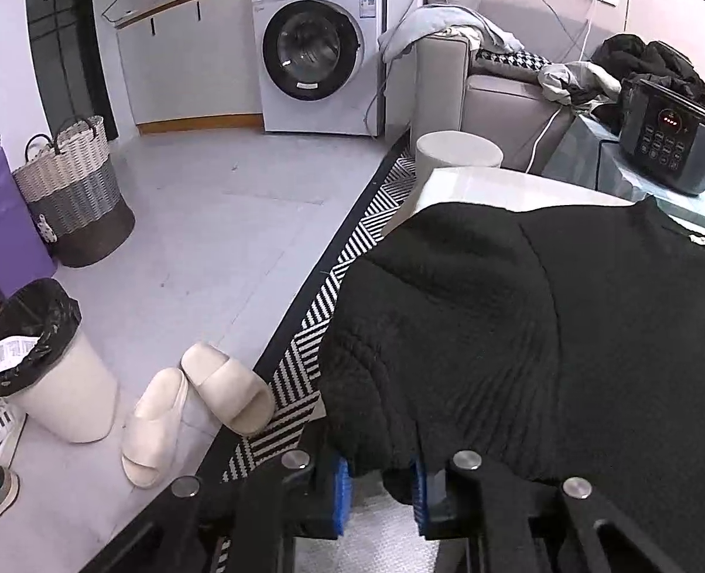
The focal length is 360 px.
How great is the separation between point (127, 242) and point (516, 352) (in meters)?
1.624

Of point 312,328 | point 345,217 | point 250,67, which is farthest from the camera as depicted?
point 250,67

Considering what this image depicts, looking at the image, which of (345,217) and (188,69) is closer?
(345,217)

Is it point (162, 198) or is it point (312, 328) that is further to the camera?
point (162, 198)

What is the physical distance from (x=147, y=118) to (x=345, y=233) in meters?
2.376

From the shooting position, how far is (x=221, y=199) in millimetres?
1546

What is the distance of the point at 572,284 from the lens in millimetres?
200

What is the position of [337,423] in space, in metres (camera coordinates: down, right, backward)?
(0.035, -0.004, -0.088)

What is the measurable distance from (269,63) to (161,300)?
142.6cm

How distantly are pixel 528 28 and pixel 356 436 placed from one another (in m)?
2.426

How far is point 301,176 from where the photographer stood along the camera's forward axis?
5.384ft

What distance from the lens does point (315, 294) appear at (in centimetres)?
106.4

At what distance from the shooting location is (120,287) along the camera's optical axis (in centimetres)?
115.1

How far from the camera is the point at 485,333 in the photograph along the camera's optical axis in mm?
171

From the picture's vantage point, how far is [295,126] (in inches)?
77.21

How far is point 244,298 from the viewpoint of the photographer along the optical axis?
42.44 inches

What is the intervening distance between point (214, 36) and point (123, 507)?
8.091 feet

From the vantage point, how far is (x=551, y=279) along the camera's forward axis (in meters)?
0.201

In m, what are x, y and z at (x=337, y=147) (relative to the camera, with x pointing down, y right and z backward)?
(-0.747, -0.089, -1.859)

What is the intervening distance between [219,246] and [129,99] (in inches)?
88.50

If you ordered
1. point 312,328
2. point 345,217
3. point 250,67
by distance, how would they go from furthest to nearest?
point 250,67, point 345,217, point 312,328

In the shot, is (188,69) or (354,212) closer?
(354,212)

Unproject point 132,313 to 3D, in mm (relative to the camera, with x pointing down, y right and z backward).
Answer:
(83, -742, -1050)
